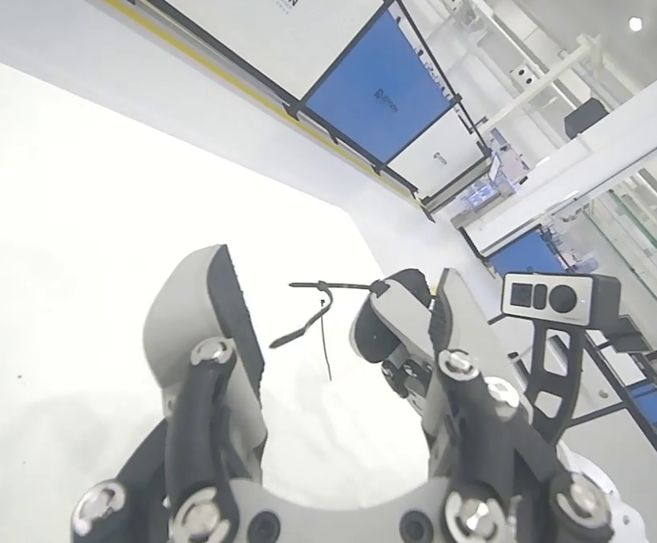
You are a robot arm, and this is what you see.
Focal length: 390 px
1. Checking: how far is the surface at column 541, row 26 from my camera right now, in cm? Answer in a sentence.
The distance from the camera to the surface at column 541, row 26 is 416.3 cm.
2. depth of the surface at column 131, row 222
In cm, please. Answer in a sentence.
The surface at column 131, row 222 has a depth from the camera of 34.8 cm.
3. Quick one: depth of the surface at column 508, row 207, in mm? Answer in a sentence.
Along the camera's viewing axis, the surface at column 508, row 207 is 3154 mm out.
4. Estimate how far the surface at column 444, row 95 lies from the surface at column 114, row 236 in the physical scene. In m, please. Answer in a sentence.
The segment joining the surface at column 114, row 236 and the surface at column 444, row 95 has a length of 2.596 m.
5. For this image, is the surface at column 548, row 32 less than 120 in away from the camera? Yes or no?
No
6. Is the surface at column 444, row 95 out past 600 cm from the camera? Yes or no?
No
